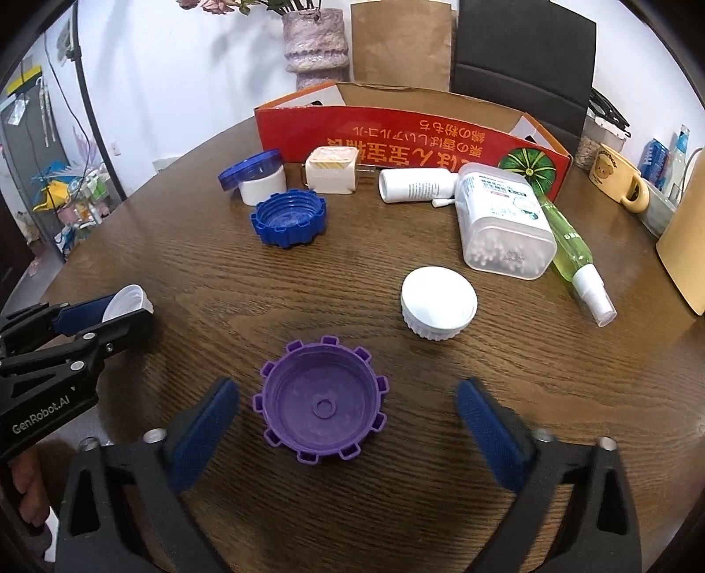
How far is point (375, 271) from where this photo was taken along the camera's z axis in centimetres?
16.6

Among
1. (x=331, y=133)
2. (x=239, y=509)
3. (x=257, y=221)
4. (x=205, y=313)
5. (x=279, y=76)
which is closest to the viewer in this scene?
(x=239, y=509)

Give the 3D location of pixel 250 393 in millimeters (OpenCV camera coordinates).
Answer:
(-48, 46, 121)

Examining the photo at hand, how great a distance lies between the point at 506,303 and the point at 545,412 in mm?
71

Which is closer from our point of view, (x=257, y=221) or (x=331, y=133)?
(x=257, y=221)

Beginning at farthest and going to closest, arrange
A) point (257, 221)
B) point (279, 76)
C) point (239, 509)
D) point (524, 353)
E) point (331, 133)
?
1. point (279, 76)
2. point (331, 133)
3. point (257, 221)
4. point (524, 353)
5. point (239, 509)

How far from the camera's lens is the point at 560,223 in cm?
15.6

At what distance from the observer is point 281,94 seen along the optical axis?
0.536 metres

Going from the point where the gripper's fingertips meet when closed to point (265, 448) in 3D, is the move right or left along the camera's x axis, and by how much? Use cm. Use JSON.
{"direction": "left", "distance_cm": 3.8}

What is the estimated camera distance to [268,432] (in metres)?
0.091

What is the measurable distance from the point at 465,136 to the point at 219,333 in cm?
24.1

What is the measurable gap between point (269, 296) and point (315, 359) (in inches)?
2.35

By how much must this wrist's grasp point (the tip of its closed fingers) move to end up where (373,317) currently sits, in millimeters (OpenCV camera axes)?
(12, -27, 17)

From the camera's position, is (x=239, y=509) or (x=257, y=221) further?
(x=257, y=221)

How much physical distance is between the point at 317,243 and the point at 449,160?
147 millimetres

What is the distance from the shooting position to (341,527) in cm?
8.2

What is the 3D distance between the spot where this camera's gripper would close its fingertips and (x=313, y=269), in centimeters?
7.2

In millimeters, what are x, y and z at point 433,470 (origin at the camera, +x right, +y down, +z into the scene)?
(37, 74, 96)

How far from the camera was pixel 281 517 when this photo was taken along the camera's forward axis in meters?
0.085

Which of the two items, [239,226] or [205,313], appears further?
[239,226]

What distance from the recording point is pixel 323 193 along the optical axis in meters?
0.227

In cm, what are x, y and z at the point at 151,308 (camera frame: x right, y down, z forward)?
(-12.4, 0.6, 13.9)

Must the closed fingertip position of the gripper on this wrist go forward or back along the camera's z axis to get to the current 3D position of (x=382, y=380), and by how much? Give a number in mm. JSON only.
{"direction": "back", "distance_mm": 25}

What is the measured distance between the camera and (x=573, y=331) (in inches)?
5.18

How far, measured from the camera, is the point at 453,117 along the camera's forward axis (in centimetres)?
33.7

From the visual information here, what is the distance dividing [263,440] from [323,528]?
4.9 cm

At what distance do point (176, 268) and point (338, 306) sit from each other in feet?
0.438
